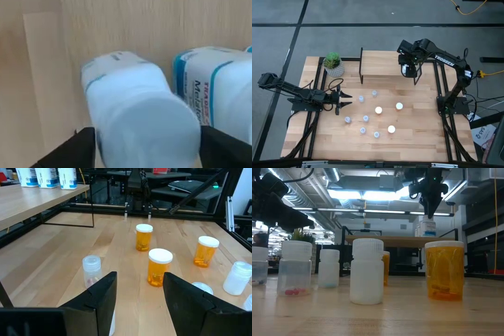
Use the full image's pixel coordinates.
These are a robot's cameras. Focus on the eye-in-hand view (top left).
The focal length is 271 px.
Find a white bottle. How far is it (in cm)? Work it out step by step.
Position in the image: (142, 127)
Edge pixels: (95, 132), (188, 107)
Apparent size = sqrt((188 - 95)**2 + (132 - 107)**2) = 96 px
Actual size ~ 3.5 cm
Distance from the camera = focal length * actual size / apparent size = 271 * 3.5 / 96 = 9.9 cm
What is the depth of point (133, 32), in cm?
16.7
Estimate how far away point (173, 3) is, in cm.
16.8
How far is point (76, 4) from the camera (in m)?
0.156
